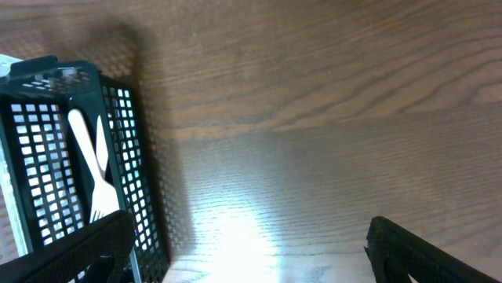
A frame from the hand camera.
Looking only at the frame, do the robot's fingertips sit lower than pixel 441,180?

Yes.

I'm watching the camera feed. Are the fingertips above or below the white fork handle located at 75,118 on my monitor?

Below.

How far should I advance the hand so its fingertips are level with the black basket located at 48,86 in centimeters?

21.8 cm.

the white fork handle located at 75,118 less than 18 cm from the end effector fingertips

No.

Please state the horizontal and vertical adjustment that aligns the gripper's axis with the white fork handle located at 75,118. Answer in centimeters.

23.4 cm left, 4.2 cm down.

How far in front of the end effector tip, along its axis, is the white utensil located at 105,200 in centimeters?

20.0 cm.

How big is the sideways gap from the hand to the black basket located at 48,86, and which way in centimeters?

23.4 cm left.

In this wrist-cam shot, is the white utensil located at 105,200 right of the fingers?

No.

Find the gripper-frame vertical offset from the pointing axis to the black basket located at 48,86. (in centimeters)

0.6 cm up.

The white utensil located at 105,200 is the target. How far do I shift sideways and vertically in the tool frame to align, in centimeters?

19.2 cm left, 14.1 cm down.

